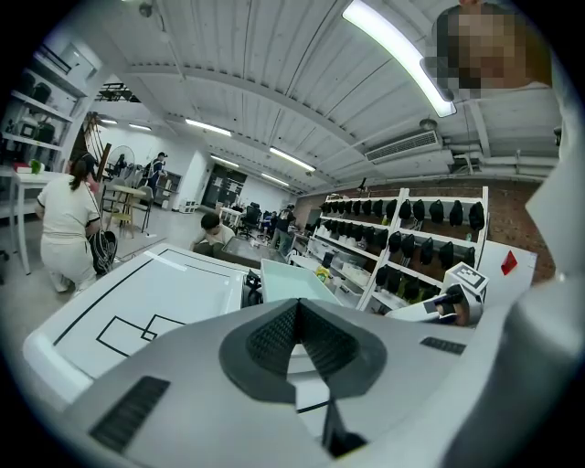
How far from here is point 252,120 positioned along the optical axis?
2504 mm

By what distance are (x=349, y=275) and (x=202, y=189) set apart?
5697 millimetres

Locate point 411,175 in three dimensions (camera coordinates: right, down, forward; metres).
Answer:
(2.072, -1.024, 1.929)

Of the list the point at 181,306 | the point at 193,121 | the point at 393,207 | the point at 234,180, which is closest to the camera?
the point at 181,306

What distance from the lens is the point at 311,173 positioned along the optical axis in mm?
3917

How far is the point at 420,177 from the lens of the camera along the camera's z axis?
68.34 inches

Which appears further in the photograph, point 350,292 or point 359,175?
point 359,175

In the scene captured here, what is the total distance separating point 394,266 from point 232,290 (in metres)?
1.753

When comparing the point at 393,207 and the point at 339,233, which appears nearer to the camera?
the point at 393,207

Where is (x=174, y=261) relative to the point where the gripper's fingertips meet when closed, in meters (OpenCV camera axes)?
(-0.428, 0.046, 0.274)

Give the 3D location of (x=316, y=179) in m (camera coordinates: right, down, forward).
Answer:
(0.725, -1.829, 4.494)

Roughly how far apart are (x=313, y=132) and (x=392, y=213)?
7.117 ft

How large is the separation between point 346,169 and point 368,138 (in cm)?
168.2

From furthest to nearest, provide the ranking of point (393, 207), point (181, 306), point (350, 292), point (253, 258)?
point (350, 292) → point (393, 207) → point (253, 258) → point (181, 306)

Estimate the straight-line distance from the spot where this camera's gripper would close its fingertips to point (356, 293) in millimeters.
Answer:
2104

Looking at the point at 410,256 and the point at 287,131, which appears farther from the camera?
the point at 287,131

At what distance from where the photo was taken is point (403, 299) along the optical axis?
128.8 centimetres

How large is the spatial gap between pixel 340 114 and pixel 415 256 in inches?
97.22

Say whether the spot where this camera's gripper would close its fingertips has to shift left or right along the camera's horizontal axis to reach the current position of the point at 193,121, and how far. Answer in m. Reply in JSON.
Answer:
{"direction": "left", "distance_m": 2.343}

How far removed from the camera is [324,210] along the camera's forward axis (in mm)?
3195

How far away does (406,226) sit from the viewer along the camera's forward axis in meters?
1.833

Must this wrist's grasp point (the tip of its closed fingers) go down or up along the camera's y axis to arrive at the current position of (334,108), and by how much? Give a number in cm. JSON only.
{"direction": "up", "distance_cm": 196.1}

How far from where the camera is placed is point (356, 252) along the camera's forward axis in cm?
244.2

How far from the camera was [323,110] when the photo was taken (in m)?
1.764

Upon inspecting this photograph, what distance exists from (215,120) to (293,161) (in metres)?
2.410

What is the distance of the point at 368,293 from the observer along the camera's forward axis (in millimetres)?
1592

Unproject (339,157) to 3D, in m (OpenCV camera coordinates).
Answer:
(1.051, -1.805, 2.974)
